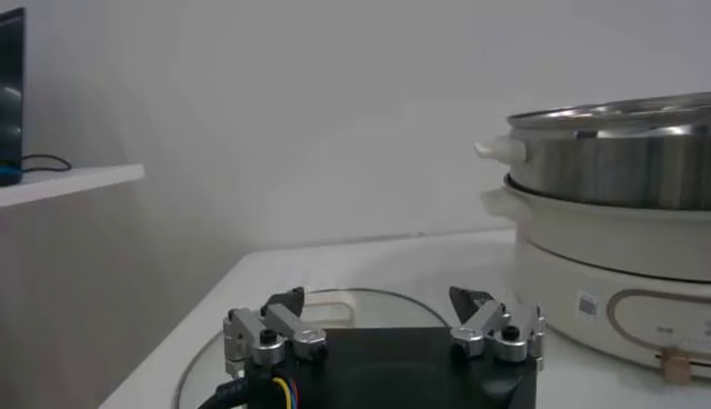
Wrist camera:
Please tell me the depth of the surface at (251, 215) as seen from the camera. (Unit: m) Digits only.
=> 0.736
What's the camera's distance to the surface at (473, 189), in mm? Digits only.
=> 686
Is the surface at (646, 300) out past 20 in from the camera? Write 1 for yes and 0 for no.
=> 0
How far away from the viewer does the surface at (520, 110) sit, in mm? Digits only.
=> 640
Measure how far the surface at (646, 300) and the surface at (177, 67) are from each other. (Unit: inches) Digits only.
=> 29.6
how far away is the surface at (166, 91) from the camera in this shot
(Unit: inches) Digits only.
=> 26.8
